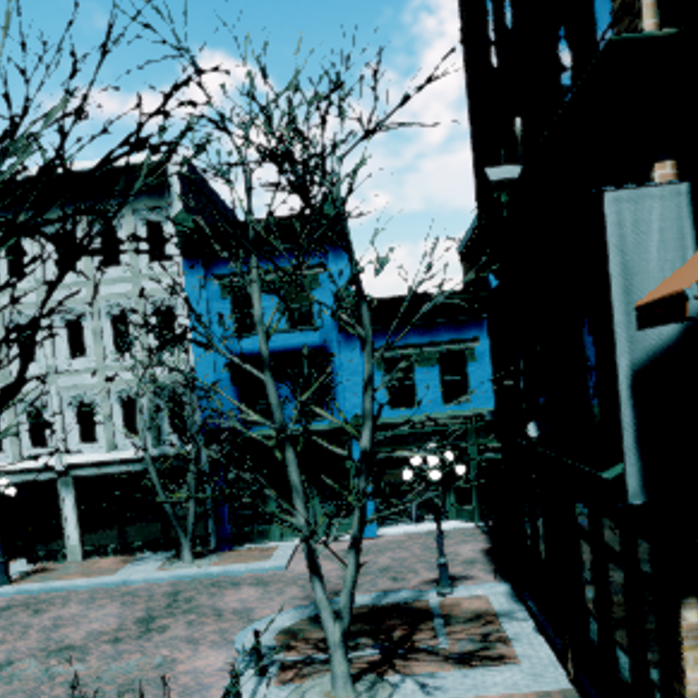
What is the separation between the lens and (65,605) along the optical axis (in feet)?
69.1

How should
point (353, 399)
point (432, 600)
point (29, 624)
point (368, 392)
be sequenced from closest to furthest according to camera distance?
point (368, 392) < point (432, 600) < point (29, 624) < point (353, 399)

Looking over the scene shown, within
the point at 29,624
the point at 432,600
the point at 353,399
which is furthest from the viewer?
the point at 353,399

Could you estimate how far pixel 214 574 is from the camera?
22677 mm

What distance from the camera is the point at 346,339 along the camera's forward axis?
2610 centimetres

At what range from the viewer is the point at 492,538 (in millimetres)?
22617

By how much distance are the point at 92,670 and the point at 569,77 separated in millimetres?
14124

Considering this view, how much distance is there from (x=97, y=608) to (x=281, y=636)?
22.6 ft

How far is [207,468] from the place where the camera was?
26761 mm

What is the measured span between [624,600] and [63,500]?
71.6ft

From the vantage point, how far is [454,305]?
2610cm

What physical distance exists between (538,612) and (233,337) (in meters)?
14.1

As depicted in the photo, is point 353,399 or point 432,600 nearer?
point 432,600

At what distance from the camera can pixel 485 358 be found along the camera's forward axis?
26.1 metres

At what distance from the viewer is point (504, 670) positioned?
12.8 metres

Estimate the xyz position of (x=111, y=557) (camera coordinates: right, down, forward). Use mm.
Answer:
(-8480, 7563, 26759)

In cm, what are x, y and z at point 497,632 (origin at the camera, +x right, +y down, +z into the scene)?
(300, 577, 1491)

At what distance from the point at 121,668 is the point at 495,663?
25.4ft

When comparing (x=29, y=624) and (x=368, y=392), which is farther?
(x=29, y=624)

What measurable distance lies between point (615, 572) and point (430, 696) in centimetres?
394

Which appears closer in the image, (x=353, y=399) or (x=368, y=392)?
(x=368, y=392)

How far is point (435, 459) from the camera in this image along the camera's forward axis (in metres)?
17.6

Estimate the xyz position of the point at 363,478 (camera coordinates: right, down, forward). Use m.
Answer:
(0.24, 2.20, 12.51)
